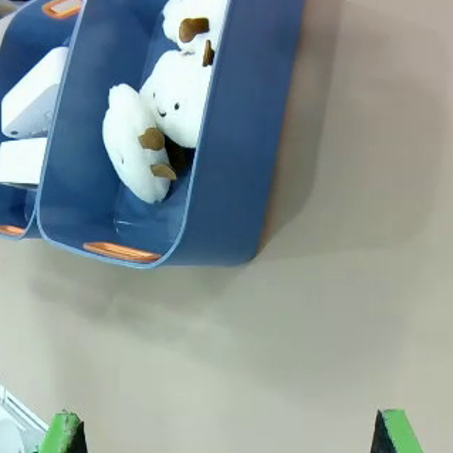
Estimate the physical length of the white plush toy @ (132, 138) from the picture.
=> 104 millimeters
